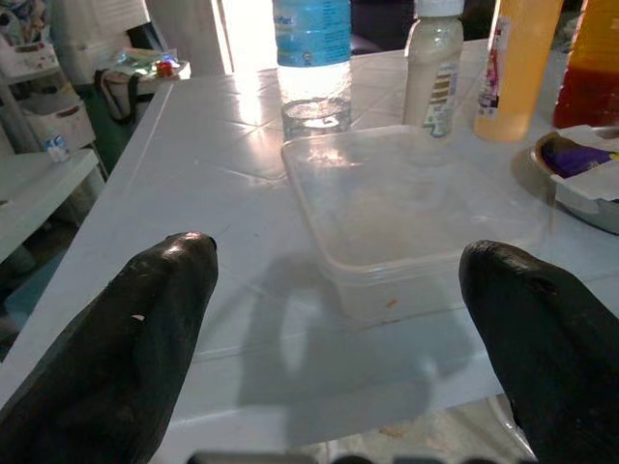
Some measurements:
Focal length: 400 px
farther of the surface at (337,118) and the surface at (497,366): the surface at (337,118)
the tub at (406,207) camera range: 29 centimetres
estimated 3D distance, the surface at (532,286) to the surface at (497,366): 2 centimetres
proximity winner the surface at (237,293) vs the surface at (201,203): the surface at (237,293)
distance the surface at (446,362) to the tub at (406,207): 13 centimetres
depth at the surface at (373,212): 29 centimetres
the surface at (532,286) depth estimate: 7 centimetres
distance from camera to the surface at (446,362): 18 centimetres
